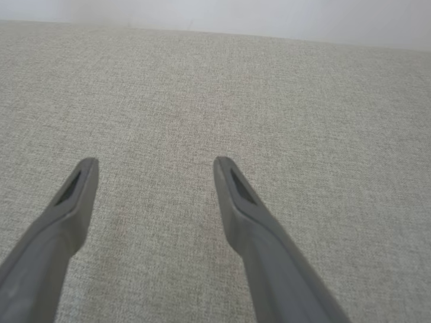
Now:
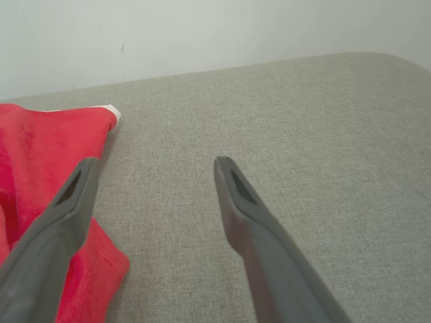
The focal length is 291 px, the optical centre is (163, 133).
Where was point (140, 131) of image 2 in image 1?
[225, 117]
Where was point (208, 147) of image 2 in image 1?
[335, 174]
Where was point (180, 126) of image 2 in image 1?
[288, 124]
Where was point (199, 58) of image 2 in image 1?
[295, 19]
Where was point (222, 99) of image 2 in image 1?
[351, 94]
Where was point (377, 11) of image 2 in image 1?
out of view
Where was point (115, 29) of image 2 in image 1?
out of view
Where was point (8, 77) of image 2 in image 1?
out of view
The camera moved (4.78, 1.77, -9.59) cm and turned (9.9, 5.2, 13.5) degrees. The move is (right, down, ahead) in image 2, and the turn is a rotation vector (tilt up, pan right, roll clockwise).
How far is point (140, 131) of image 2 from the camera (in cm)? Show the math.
Match in image 1: (225, 117)
Lens distortion: small
Without the rotation = (225, 117) rotated by (-9.9, -5.2, -13.5) degrees = (199, 156)
Parallax in x = 199 − 140 = 59 px
Pixels from centre = 199 − 163 = 36 px
Depth = (focal length × move right − pixels from centre × move ahead) / parallax = (291 × 4.78 − 36 × (-9.59)) / 59 = (1390.98 − (-345.24)) / 59 = 1736.22 / 59 = 29.4 cm
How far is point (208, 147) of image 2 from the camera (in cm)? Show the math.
Match in image 1: (335, 174)
Lens distortion: small
Without the rotation = (335, 174) rotated by (-9.9, -5.2, -13.5) degrees = (316, 185)
Parallax in x = 316 − 208 = 108 px
Pixels from centre = 316 − 163 = 153 px
Depth = (focal length × move right − pixels from centre × move ahead) / parallax = (291 × 4.78 − 153 × (-9.59)) / 108 = (1390.98 − (-1467.27)) / 108 = 2858.25 / 108 = 26.5 cm
